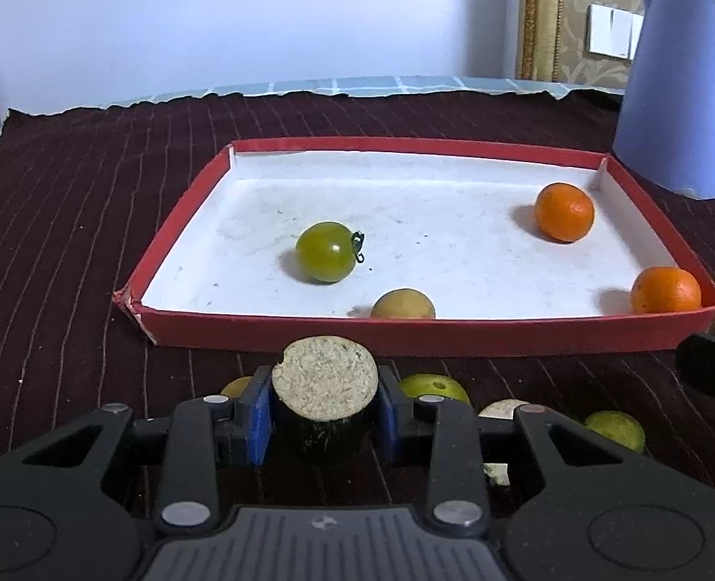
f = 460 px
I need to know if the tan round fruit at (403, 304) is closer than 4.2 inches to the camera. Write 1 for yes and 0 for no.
0
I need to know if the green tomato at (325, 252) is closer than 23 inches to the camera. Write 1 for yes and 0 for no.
1
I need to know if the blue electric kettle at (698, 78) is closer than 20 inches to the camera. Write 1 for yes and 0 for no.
1
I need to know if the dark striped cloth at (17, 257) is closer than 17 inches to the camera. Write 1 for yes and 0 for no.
1
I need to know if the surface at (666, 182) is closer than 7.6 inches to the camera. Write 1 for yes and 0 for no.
0
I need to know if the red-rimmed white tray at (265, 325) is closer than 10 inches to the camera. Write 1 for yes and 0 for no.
1
